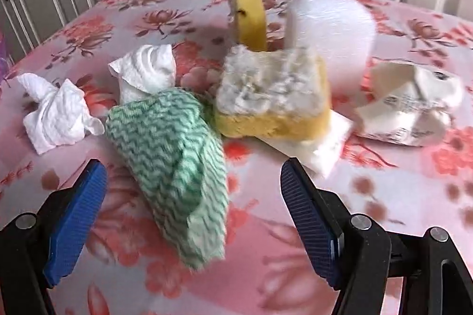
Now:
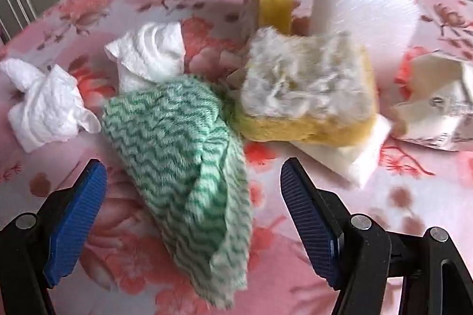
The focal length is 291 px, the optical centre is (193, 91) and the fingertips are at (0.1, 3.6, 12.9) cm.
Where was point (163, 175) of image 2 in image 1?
[154, 161]
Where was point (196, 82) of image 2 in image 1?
[183, 92]
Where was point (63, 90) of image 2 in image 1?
[73, 99]
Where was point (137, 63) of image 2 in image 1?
[135, 78]
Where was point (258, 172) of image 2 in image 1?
[235, 166]
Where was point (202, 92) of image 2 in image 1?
[187, 98]
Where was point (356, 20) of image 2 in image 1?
[317, 36]
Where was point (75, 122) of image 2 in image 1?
[82, 126]
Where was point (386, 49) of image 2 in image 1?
[347, 60]
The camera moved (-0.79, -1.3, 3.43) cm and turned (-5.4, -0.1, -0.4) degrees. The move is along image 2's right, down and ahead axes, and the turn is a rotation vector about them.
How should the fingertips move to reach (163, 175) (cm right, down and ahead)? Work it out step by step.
In image 1: (154, 161)
Lens distortion: small
Without the rotation = (154, 161) rotated by (5.4, 0.1, 0.4) degrees = (155, 132)
Parallax in y = 132 - 175 = -43 px
Pixels from centre = 132 - 91 = 41 px
Depth = (focal length * move down - pixels from centre * move ahead) / parallax = (291 * (-1.3) - 41 * 3.43) / (-43) = (-378.3 - 140.63) / (-43) = -518.93 / (-43) = 12.1 cm
Right of the camera = (x - centre x) * depth / focal length = (163 - 193) * 12.1 / 291 = -1.2 cm
Down from the camera = (y - centre y) * depth / focal length = (175 - 91) * 12.1 / 291 = 3.5 cm
From the fingertips = (right, down, depth) - fingertips = (-1.2, 3.5, 12.1) - (0.1, 3.6, 12.9) = (-1.3, -0.1, -0.8) cm
Between the fingers? yes
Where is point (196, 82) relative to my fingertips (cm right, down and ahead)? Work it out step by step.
In image 1: (183, 92)
Lens distortion: small
Without the rotation = (183, 92) rotated by (5.4, 0.1, 0.4) degrees = (184, 64)
Parallax in y = 64 - 82 = -18 px
Pixels from centre = 64 - 91 = -27 px
Depth = (focal length * move down - pixels from centre * move ahead) / parallax = (291 * (-1.3) - (-27) * 3.43) / (-18) = (-378.3 - (-92.61)) / (-18) = -285.69 / (-18) = 15.9 cm
Right of the camera = (x - centre x) * depth / focal length = (196 - 193) * 15.9 / 291 = 0.2 cm
Down from the camera = (y - centre y) * depth / focal length = (82 - 91) * 15.9 / 291 = -0.5 cm
From the fingertips = (right, down, depth) - fingertips = (0.2, -0.5, 15.9) - (0.1, 3.6, 12.9) = (0.1, -4.1, 3.0) cm
Between the fingers? no
